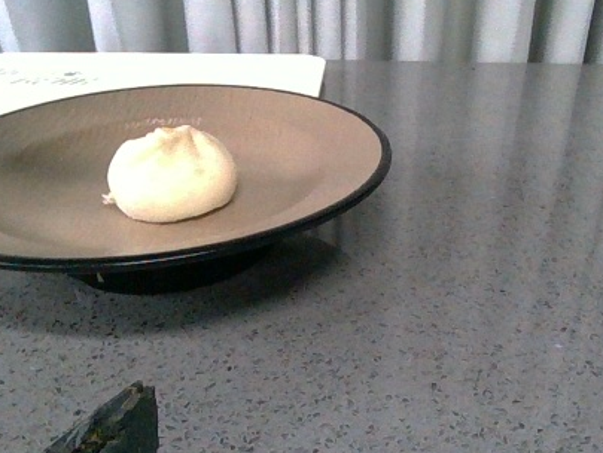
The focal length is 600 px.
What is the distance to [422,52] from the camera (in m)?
0.69

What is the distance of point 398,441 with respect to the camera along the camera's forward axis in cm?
18.2

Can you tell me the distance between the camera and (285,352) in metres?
0.23

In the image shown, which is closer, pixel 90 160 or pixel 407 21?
pixel 90 160

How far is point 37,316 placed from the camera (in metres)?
0.25

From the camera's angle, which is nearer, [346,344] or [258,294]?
[346,344]

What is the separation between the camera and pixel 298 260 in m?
0.29

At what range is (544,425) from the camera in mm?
186

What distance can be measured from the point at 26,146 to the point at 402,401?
0.24 metres

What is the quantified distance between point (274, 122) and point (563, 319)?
0.20 meters

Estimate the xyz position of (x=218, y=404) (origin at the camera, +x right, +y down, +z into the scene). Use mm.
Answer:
(-28, 61, 200)

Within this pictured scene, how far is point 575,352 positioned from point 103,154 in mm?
268

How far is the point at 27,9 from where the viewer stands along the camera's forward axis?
73.4 centimetres

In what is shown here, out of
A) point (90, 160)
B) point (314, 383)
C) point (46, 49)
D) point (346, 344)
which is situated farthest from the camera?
point (46, 49)

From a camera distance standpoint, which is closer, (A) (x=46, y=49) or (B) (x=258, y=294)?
(B) (x=258, y=294)

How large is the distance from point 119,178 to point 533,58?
0.60 meters

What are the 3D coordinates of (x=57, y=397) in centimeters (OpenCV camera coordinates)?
(-8.5, 5.9, 20.6)

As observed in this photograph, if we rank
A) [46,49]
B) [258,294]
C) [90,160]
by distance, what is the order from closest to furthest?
[258,294] < [90,160] < [46,49]

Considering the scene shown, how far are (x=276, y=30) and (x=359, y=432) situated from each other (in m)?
0.59

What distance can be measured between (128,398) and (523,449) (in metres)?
0.14

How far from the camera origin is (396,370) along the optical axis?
214 mm

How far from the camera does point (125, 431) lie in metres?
0.09

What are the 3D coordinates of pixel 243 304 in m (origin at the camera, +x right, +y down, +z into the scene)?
(-0.025, 0.034, 0.255)
